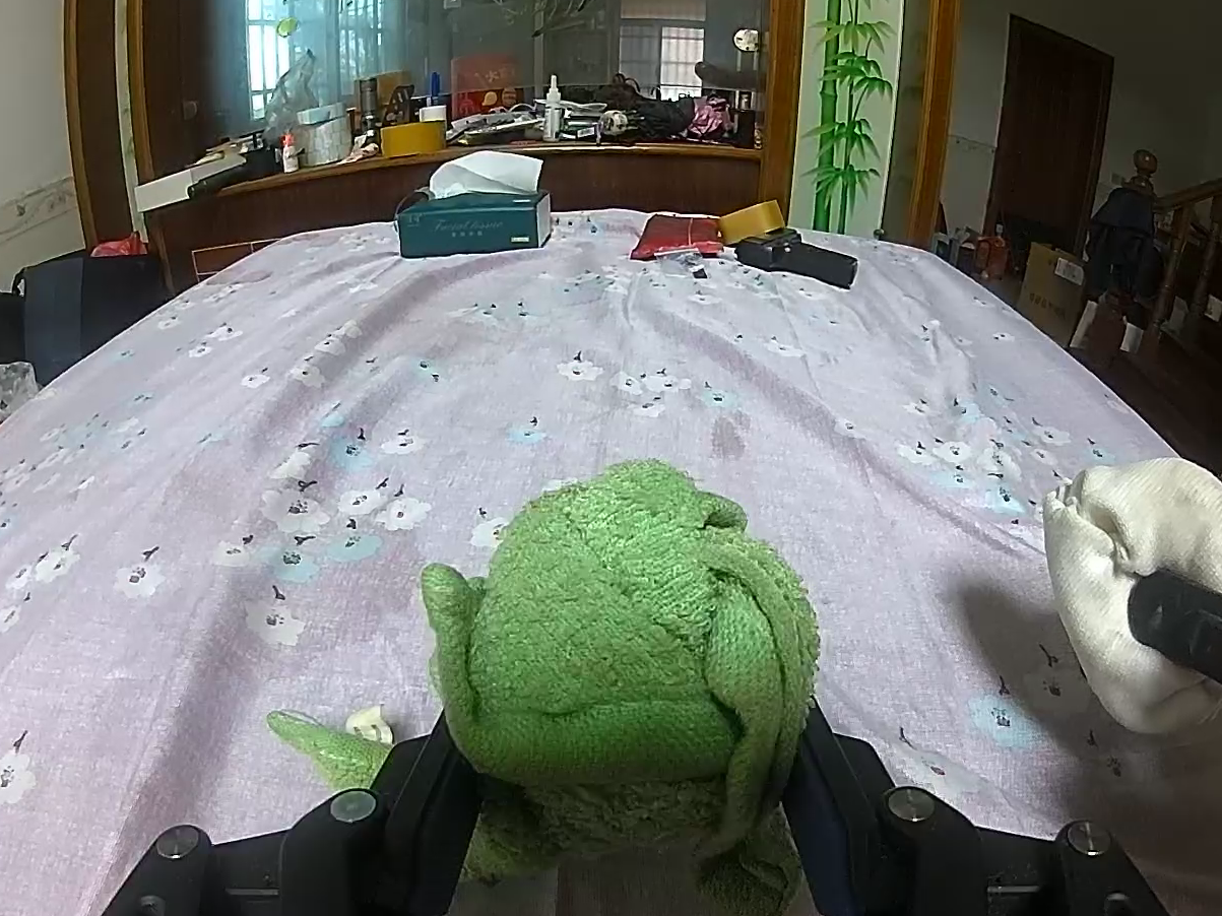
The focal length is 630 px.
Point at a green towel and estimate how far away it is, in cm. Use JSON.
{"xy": [628, 669], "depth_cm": 8.9}
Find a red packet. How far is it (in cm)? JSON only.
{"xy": [667, 234], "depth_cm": 59.1}
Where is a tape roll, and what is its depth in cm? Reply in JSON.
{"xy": [758, 219], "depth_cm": 58.2}
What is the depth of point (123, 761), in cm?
13.3
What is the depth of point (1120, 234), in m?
1.939
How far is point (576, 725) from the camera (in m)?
0.086
